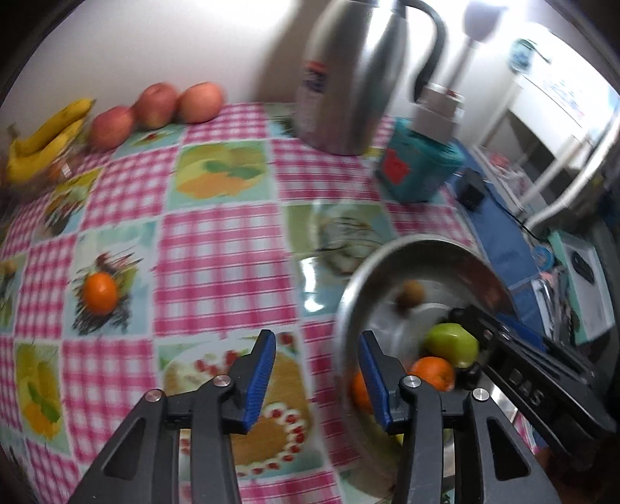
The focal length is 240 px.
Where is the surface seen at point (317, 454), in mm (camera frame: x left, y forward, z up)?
(-2, 142, -138)

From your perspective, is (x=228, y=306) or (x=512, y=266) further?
(x=512, y=266)

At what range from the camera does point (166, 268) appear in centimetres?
18.1

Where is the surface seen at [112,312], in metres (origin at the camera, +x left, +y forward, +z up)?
(0.177, 0.152, -0.035)

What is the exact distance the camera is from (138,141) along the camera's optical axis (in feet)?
0.806

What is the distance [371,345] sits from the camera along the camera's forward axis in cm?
10.0

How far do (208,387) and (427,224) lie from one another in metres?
0.284

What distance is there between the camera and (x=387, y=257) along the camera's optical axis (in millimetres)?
193

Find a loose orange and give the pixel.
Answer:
(100,292)

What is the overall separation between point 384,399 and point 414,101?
0.264 meters

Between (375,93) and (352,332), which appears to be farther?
(375,93)

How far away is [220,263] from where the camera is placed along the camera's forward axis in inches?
7.63

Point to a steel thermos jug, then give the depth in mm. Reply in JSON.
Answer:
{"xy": [349, 78], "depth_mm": 199}

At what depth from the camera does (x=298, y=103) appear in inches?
10.01

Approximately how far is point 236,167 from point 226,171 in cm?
1.3

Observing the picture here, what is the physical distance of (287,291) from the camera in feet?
0.642

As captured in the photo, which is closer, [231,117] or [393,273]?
[393,273]

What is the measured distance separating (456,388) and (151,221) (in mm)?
345

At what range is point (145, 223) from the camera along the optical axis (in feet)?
0.635
